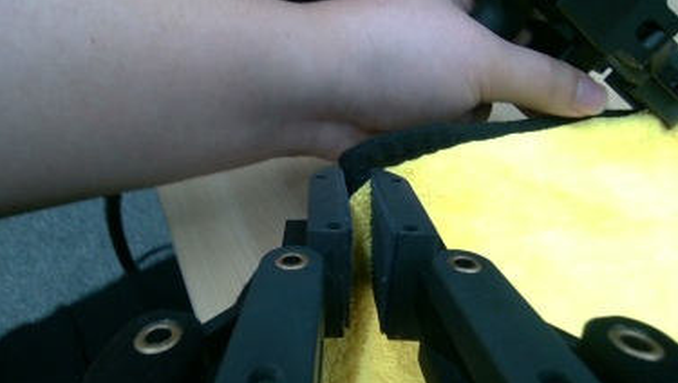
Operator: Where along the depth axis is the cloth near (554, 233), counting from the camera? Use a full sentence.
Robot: From the lens, the cloth near (554, 233) is about 178 mm away.
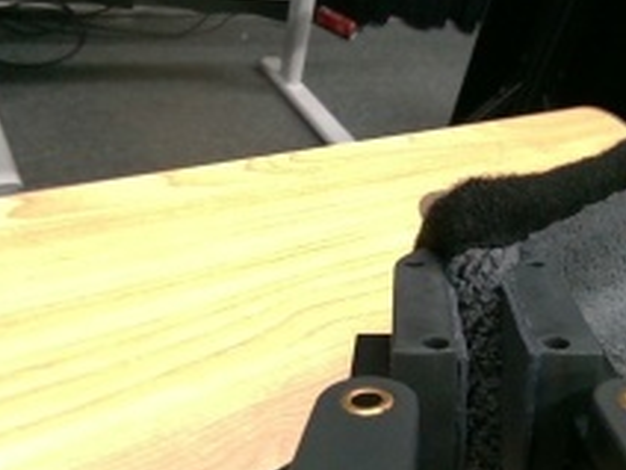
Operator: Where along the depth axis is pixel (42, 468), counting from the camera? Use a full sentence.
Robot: From the lens, pixel (42, 468) is about 222 mm away.
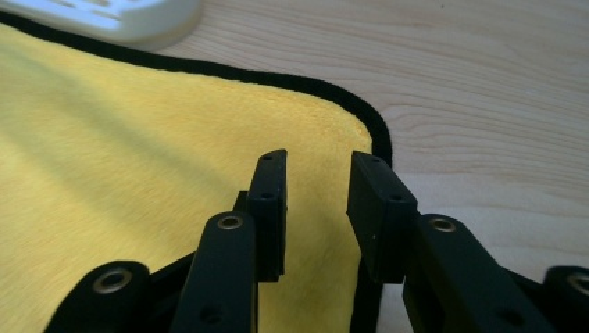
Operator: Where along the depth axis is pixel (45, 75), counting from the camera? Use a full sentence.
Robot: From the lens, pixel (45, 75) is about 149 mm away.
